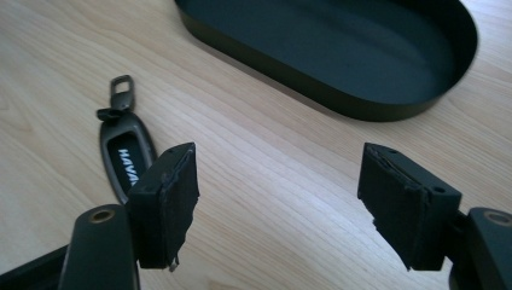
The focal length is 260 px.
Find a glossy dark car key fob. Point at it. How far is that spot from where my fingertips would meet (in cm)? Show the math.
Where the fingertips would meet: pixel (276, 165), depth ≈ 11.2 cm
Glossy dark car key fob: pixel (128, 155), depth ≈ 20.5 cm
Forward = object depth − fingertip depth = 20.5 − 11.2 = 9.3 cm
Right of the fingertips ≈ -10.8 cm
Down from the fingertips ≈ -0.1 cm
Straight-line distance = √(forward² + right² + down²) = √(9.3² + (-10.8)² + (-0.1)²) = 14.3 cm
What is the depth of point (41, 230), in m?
0.20
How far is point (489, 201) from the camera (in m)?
0.19
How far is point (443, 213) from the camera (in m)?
0.07
